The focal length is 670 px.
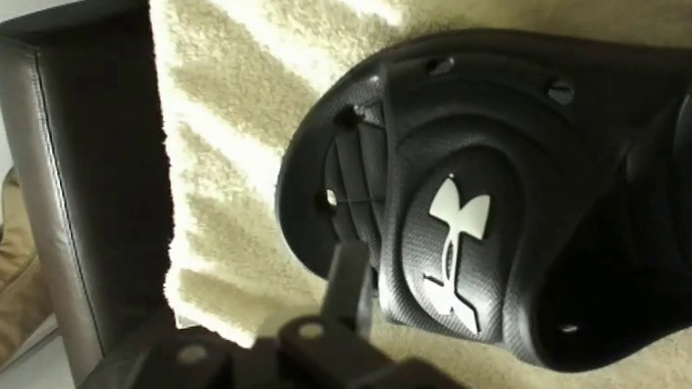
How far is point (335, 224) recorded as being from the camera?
309mm

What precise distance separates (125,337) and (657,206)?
3.854 feet

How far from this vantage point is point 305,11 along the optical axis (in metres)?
0.288

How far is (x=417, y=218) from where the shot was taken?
0.236 metres

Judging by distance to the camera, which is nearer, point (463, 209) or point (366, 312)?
point (366, 312)

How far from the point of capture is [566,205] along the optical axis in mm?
195

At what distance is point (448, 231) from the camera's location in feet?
0.731

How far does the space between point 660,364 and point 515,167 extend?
150 millimetres

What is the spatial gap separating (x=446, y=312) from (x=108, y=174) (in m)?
0.968

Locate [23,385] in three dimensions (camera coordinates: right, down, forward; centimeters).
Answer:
(-62.2, 37.4, 138.6)

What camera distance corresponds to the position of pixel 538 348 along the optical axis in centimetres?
19.0

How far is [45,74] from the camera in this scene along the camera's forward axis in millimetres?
980

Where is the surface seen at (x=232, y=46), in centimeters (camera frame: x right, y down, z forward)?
(-5.1, -6.8, 31.6)

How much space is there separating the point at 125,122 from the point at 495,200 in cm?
98.4

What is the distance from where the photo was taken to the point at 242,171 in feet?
1.153

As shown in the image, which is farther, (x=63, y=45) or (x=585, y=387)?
(x=63, y=45)

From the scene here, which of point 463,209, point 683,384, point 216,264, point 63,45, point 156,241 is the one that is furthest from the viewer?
point 156,241

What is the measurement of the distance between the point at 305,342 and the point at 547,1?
0.172 m

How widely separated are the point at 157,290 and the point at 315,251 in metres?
1.033

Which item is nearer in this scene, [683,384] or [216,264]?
[683,384]

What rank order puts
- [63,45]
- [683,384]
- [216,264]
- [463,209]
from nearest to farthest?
[463,209]
[683,384]
[216,264]
[63,45]

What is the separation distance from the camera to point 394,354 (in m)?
0.360

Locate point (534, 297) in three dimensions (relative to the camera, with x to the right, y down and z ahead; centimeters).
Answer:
(5.4, 3.0, 18.7)
